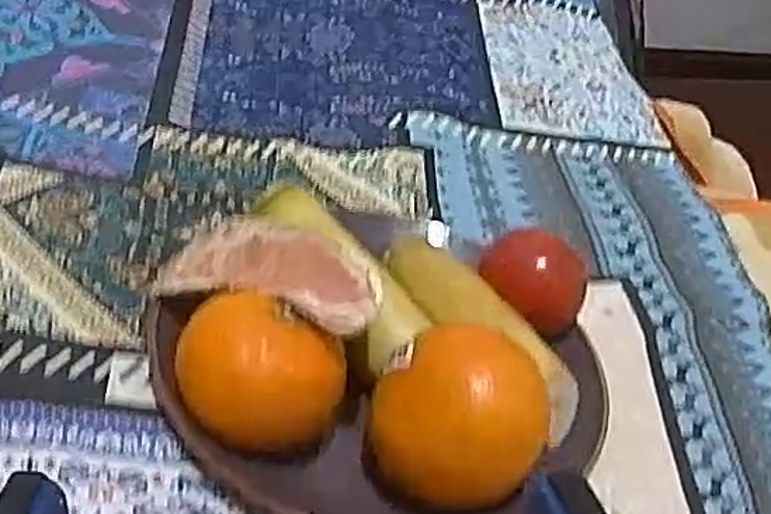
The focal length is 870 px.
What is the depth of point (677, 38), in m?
1.851
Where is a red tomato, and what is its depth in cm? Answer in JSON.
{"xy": [537, 275], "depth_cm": 36.5}
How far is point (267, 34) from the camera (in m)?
0.570
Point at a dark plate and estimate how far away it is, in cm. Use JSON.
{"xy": [326, 490], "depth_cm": 30.8}
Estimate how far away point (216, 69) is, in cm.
53.6
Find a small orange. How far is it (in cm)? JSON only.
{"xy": [256, 370], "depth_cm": 29.6}
